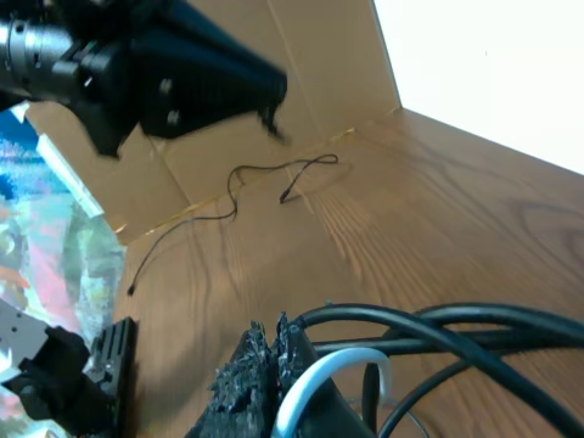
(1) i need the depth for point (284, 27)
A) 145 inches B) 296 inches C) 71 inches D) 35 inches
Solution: D
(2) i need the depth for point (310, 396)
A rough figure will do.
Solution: 3 inches
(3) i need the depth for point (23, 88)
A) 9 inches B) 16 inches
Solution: A
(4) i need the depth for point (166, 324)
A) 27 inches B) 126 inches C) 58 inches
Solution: A
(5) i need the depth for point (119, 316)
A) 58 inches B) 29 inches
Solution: B
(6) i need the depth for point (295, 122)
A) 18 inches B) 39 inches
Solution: B
